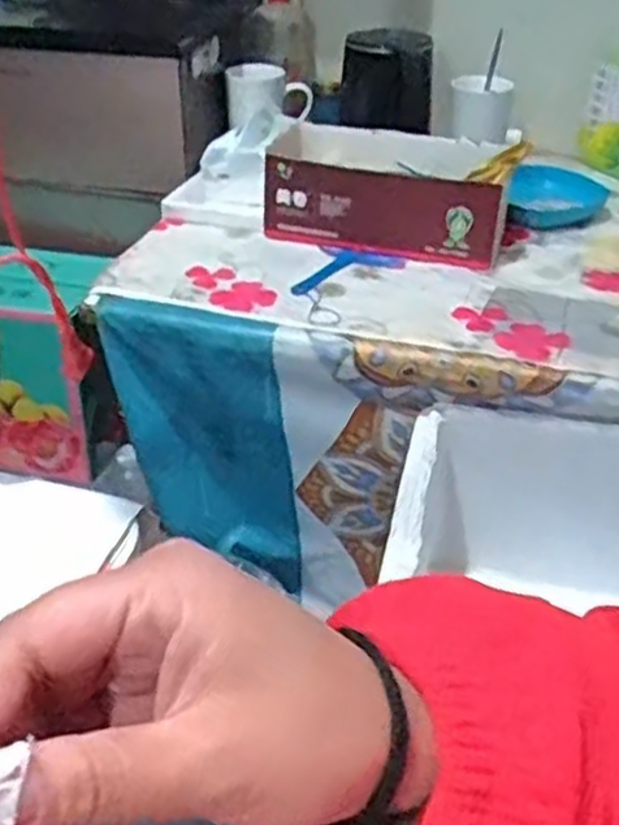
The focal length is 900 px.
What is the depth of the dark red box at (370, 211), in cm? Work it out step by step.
Edges: (264, 197), (503, 229)
Physical size: about 26.4 cm
Size in pixels = sqrt((503 - 264)^2 + (229 - 197)^2) = 241 px
Depth = focal length * physical size / size in pixels = 900 * 26.4 / 241 = 98.6 cm
